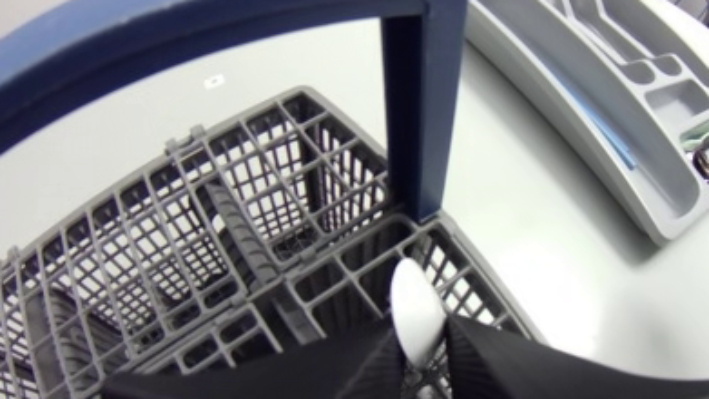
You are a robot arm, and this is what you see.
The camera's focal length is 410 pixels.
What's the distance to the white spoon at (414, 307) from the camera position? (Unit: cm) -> Maybe 9.6 centimetres.
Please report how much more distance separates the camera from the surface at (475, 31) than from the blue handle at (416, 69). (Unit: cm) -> Looks like 28.0 centimetres.
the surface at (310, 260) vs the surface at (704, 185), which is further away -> It would be the surface at (704, 185).
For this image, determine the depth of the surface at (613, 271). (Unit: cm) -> I'd say 24.8 centimetres.
